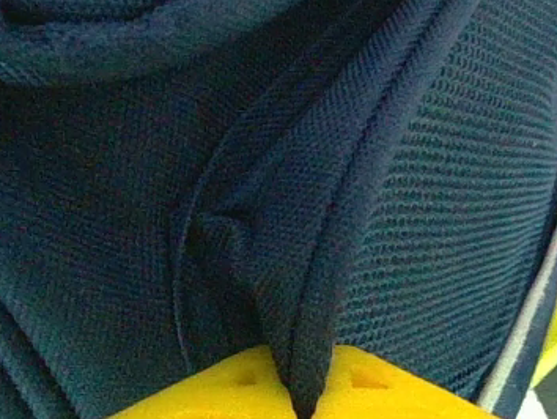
The camera is separated from the point at <350, 375> by 8 cm.
The distance between the lens and the point at <47, 311> is 9 cm.
The distance from the point at <0, 48> to the point at <435, 400> is 6 cm.
Comparing the point at <154, 248> with the point at <326, 396>, the object at greater depth is the point at <154, 248>.
